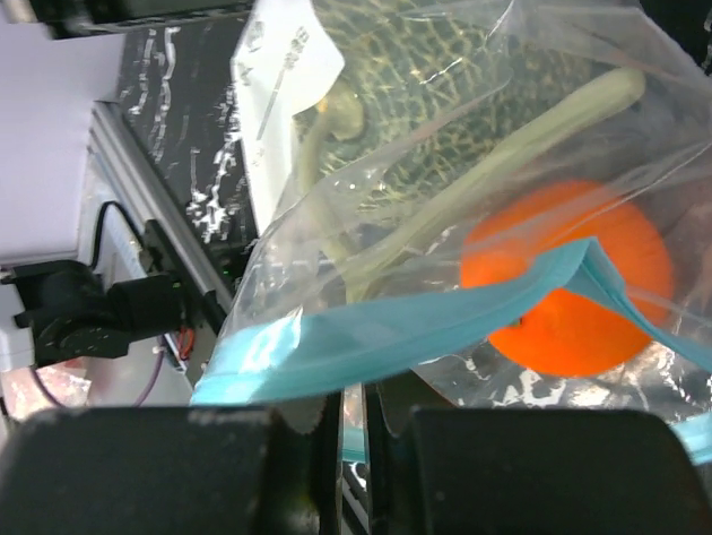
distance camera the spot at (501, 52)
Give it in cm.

20.5 cm

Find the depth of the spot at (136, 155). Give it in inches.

20.7 in

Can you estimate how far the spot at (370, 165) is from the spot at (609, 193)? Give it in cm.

12.1 cm

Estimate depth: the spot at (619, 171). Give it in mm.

189 mm

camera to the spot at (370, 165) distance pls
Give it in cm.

24.8 cm

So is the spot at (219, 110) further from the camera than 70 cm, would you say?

nope

